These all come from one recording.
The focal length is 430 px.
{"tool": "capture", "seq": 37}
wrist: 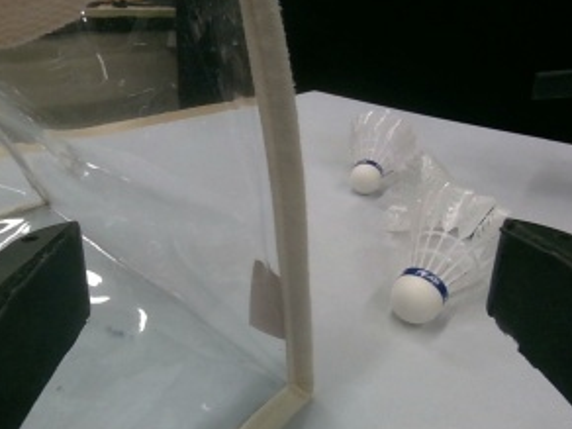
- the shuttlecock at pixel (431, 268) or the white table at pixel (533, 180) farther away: white table
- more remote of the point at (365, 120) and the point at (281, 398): point at (365, 120)
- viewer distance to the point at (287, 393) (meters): 0.172
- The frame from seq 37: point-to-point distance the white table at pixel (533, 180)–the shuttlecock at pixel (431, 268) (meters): 0.265
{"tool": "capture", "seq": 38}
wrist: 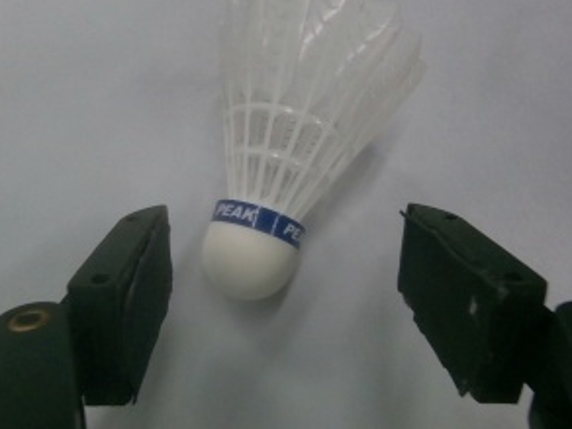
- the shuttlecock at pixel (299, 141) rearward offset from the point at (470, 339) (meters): 0.034
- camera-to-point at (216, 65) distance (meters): 0.163
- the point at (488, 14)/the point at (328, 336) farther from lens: point at (488, 14)
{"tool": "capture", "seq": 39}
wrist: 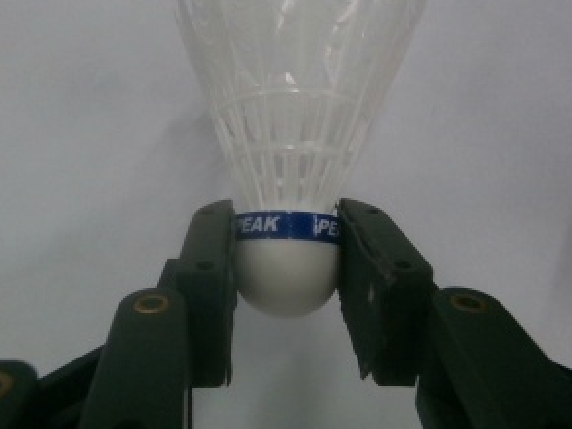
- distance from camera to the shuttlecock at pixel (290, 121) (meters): 0.078
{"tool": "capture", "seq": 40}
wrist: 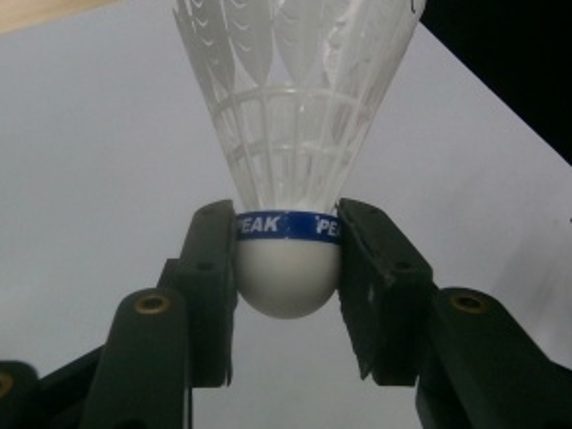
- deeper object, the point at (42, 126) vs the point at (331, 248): point at (42, 126)
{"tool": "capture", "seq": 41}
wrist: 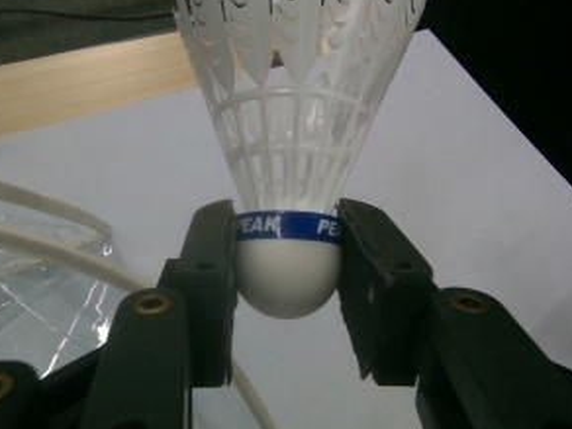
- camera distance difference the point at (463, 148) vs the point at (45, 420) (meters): 0.476
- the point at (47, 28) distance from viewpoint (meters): 1.227
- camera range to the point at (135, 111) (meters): 0.406
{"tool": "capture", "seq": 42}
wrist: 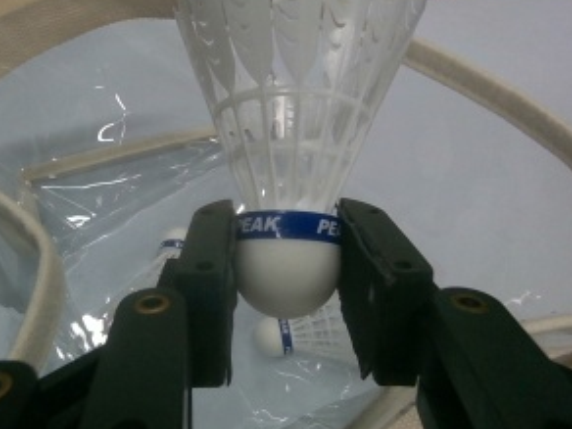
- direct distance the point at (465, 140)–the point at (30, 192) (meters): 0.382
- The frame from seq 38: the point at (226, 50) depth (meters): 0.117
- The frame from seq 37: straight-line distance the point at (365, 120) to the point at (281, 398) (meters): 0.292
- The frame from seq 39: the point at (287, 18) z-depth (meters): 0.074
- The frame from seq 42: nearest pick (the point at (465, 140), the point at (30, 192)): point at (30, 192)
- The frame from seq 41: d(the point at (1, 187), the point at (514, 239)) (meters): 0.489
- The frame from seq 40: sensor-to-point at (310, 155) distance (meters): 0.085
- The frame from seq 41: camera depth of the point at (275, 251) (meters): 0.090
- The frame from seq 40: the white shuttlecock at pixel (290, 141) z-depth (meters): 0.084
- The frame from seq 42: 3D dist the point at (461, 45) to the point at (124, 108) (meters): 0.367
